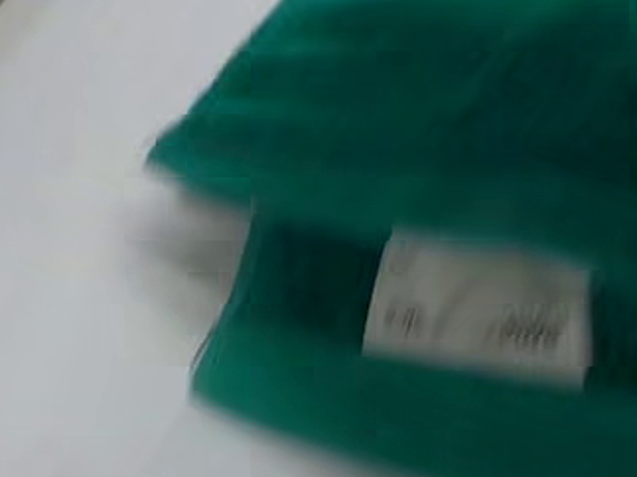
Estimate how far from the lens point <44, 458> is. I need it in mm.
The depth is 208mm.
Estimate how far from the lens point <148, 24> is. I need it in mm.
The depth is 349mm.
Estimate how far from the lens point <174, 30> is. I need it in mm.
The depth is 325mm.
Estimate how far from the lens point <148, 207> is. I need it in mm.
The depth is 250mm.
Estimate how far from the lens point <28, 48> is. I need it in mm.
The depth is 463mm.
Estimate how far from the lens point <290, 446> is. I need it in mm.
The depth is 163mm.
